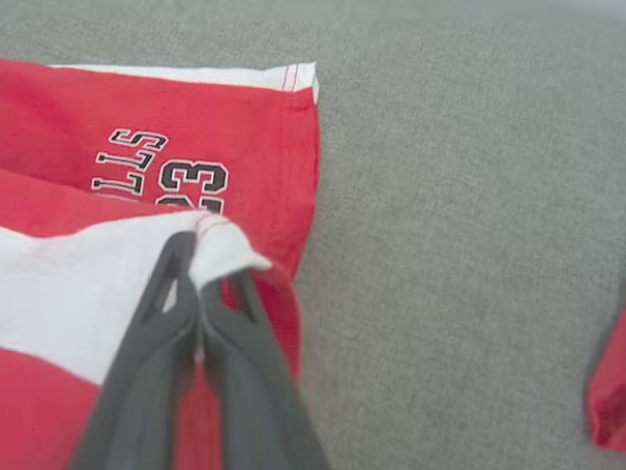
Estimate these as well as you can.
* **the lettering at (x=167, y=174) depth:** 24.1 centimeters
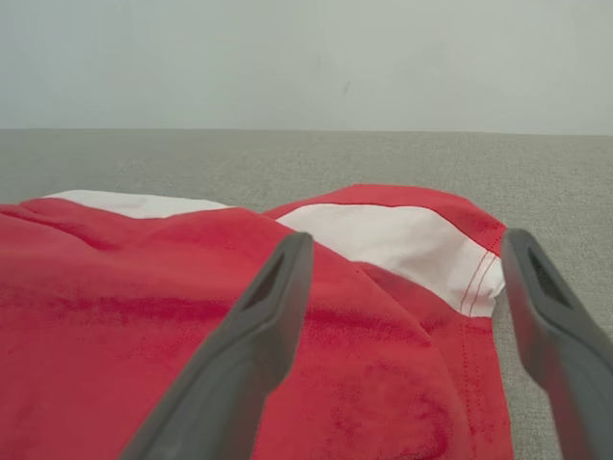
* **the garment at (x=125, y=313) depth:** 22.3 centimeters
